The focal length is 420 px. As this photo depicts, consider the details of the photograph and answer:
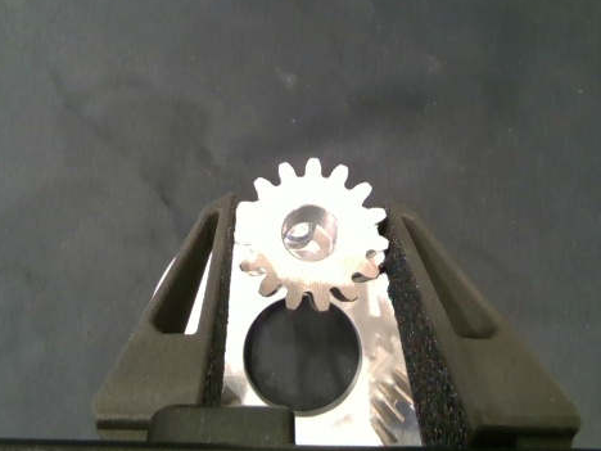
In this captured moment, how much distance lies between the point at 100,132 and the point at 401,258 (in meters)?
0.154

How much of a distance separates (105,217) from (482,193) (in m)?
0.173

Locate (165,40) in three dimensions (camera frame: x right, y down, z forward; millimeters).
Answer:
(-65, -89, 195)

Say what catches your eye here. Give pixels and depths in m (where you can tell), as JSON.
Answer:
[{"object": "silvery planetary gear", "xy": [312, 243]}, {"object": "white disc", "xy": [243, 329], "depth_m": 0.179}]

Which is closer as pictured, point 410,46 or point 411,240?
point 411,240

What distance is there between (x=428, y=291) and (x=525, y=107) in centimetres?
15.6

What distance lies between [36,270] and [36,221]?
0.022 m

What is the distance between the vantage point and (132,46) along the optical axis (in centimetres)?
19.4

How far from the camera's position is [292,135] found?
7.65 inches

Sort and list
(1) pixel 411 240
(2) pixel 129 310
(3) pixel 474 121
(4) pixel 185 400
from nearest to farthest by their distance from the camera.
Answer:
(4) pixel 185 400, (1) pixel 411 240, (2) pixel 129 310, (3) pixel 474 121

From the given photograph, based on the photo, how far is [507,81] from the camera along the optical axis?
0.675 feet

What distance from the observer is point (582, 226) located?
7.89 inches

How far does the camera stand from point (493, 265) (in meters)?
0.195

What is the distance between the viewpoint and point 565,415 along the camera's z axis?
0.068m

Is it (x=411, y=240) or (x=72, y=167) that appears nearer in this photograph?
(x=411, y=240)

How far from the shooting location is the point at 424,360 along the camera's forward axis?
0.088 meters

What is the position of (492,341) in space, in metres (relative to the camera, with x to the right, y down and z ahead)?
(0.035, 0.021, 0.079)

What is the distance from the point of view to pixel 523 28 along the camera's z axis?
210mm
